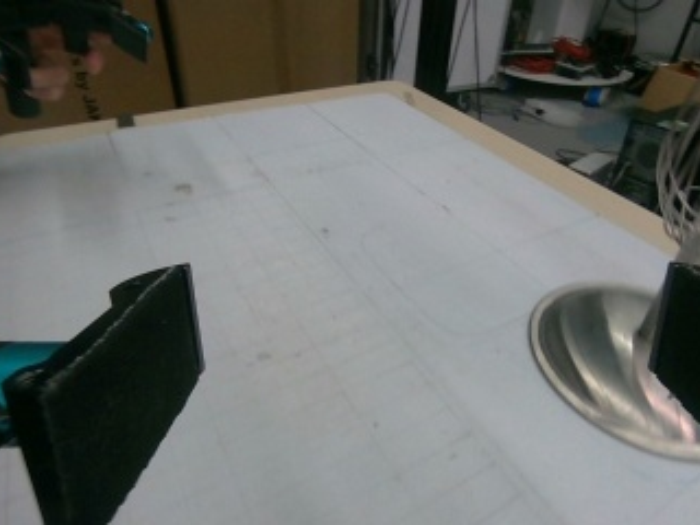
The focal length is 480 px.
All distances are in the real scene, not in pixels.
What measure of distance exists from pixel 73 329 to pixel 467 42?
96.87 inches

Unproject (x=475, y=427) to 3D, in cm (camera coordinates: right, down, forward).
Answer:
(7.0, 9.2, 26.2)

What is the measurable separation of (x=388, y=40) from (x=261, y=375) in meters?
1.375

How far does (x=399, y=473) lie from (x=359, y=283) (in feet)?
0.495

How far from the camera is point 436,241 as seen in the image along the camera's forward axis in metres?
0.405

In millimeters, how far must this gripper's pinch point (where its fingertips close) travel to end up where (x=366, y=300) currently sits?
234

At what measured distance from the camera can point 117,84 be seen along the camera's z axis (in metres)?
1.813

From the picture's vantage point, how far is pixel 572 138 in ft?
7.596

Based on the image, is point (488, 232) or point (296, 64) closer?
point (488, 232)

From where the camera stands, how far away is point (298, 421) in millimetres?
265

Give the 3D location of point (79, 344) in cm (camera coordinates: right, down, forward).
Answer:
(-3.5, 1.1, 6.3)

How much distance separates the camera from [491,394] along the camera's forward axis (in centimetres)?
28.0

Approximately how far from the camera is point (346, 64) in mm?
2110

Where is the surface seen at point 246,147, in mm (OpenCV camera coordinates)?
(-117, -131, 548)

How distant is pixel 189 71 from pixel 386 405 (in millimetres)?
1822

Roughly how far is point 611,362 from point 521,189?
0.777ft

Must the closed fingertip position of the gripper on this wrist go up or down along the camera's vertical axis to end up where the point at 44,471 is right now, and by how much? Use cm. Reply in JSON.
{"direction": "down", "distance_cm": 1.7}

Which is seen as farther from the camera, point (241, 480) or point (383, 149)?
point (383, 149)

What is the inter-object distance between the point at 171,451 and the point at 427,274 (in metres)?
0.214

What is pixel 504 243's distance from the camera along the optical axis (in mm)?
404

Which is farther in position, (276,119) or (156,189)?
(276,119)

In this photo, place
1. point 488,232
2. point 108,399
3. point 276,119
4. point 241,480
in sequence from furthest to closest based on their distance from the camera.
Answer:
point 276,119
point 488,232
point 241,480
point 108,399

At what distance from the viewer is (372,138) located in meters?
0.575

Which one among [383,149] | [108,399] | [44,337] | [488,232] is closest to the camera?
[108,399]

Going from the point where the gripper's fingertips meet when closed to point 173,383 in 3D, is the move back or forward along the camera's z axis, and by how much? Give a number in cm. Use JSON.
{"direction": "back", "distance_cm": 3.0}

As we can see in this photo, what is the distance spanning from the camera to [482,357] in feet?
0.994

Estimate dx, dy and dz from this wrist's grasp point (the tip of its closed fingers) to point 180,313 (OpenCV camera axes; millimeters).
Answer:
(-44, 3, -27)
